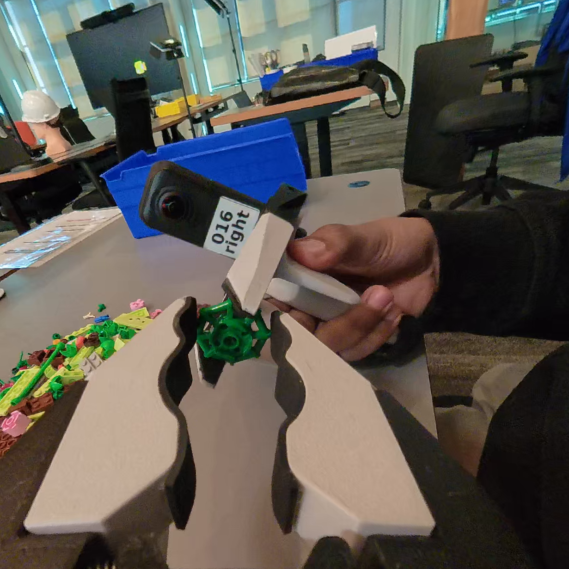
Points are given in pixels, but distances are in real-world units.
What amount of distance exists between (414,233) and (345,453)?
0.20m

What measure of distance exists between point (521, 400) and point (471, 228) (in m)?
0.12

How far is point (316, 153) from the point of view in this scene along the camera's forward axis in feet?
15.36

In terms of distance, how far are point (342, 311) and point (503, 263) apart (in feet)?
0.40

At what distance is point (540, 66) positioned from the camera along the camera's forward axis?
1875mm

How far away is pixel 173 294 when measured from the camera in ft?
1.34

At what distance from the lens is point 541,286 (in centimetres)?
27.0

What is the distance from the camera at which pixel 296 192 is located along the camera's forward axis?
7.97 inches

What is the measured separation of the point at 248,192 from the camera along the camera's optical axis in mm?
576

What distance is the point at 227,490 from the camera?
18.5 cm

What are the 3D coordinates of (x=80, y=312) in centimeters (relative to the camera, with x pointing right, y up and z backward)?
(-23.6, -3.3, -40.2)

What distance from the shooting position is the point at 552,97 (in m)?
1.90

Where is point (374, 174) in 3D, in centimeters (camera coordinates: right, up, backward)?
(14.4, 17.4, -69.6)

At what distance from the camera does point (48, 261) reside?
582mm

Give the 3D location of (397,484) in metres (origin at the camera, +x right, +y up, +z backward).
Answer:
(0.021, -0.038, -0.068)

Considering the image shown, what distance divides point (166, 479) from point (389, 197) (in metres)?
0.56
